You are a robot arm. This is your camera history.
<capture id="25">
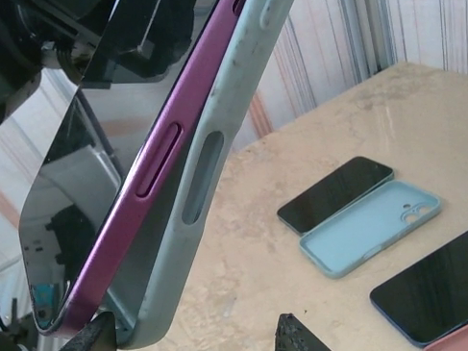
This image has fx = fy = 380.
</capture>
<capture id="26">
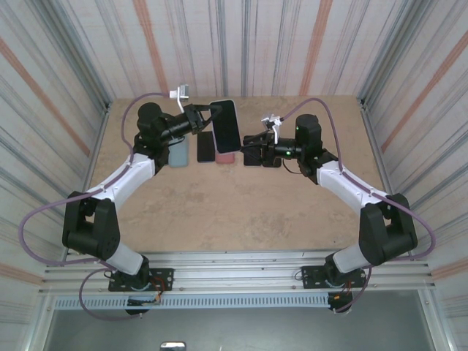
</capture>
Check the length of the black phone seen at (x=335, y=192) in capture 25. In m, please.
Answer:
0.147
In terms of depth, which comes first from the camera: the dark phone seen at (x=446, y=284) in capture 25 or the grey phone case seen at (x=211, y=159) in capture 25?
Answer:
grey phone case
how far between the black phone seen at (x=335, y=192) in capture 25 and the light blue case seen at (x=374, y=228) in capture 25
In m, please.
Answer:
0.082
